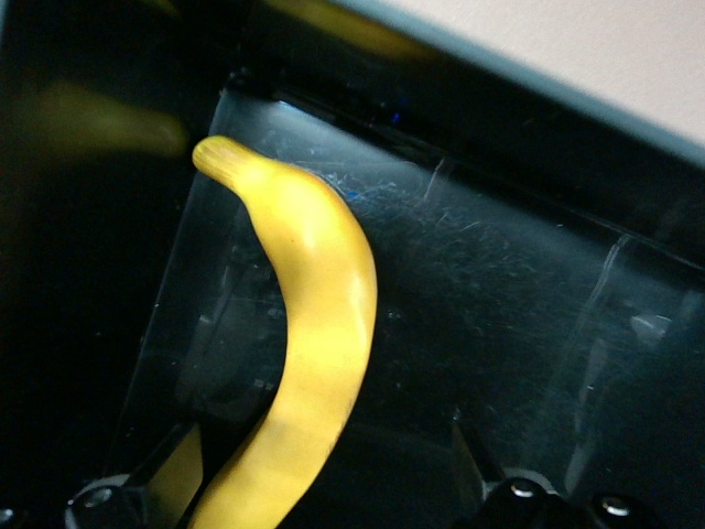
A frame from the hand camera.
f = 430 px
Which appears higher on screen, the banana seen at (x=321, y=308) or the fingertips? The banana seen at (x=321, y=308).
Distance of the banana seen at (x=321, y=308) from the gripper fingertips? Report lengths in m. 0.048 m.
